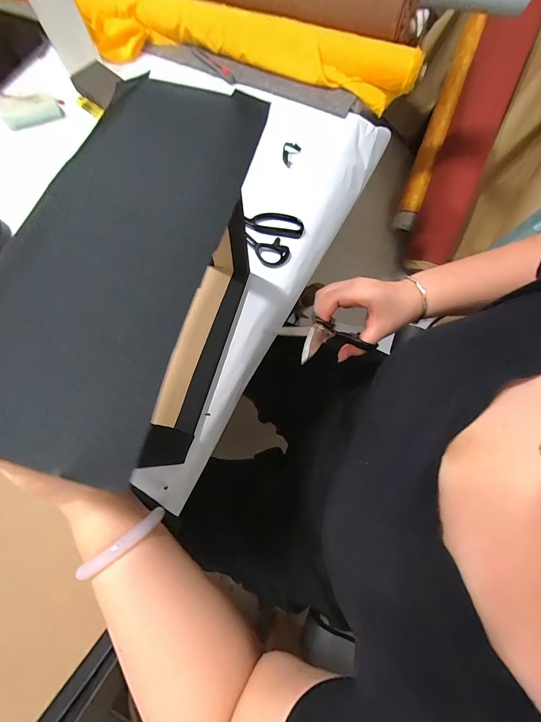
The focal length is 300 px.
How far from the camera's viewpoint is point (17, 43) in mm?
921

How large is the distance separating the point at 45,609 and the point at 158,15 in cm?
106.1

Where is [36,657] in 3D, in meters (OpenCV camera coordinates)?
(-0.280, 0.354, 0.363)

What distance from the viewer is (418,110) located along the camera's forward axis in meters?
1.450

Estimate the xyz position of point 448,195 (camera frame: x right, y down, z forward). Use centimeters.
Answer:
(72.6, -67.2, 123.9)

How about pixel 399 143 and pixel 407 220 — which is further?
pixel 399 143

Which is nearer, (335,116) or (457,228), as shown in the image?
(335,116)

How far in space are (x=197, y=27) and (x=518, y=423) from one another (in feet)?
2.905

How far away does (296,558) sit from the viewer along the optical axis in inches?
18.51

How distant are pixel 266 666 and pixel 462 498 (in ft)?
0.761

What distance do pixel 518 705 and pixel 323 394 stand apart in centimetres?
41.8

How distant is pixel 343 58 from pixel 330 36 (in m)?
0.048

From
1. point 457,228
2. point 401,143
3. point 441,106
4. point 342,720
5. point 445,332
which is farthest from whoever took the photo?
point 401,143

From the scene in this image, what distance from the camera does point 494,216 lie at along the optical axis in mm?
1331

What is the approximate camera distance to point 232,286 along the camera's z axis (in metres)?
0.470

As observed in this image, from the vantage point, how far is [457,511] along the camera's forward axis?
0.195 m

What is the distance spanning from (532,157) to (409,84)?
1006 mm

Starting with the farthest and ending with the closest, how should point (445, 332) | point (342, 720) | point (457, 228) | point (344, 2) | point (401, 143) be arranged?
point (401, 143)
point (457, 228)
point (344, 2)
point (445, 332)
point (342, 720)

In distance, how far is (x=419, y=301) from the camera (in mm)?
386

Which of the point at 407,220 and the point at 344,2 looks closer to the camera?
the point at 344,2

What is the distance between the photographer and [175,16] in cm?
61.4

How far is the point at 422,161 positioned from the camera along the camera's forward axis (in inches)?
50.90

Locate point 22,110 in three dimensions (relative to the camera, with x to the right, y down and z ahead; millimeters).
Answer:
(-448, -452, 549)
